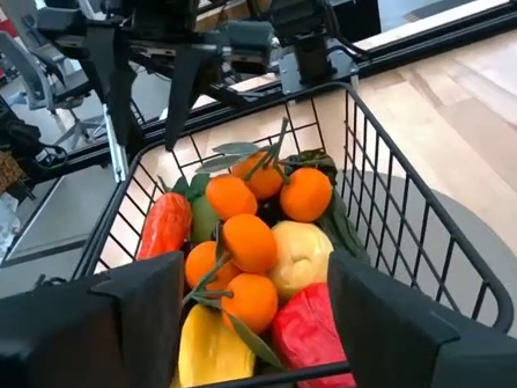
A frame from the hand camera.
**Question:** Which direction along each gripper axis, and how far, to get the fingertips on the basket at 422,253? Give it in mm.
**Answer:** Right by 103 mm, then down by 42 mm, then forward by 93 mm

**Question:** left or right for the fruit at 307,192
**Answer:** Right

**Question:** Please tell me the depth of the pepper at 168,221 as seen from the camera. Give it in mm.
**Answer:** 320 mm

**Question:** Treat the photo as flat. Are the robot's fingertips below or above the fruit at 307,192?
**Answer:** Below

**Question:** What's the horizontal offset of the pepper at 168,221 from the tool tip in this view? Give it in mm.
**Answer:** Left by 54 mm

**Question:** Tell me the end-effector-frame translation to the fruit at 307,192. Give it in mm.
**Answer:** Right by 58 mm, then down by 38 mm, then forward by 187 mm

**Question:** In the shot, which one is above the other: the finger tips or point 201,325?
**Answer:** The finger tips

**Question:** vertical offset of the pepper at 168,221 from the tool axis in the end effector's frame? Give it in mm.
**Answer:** Down by 68 mm

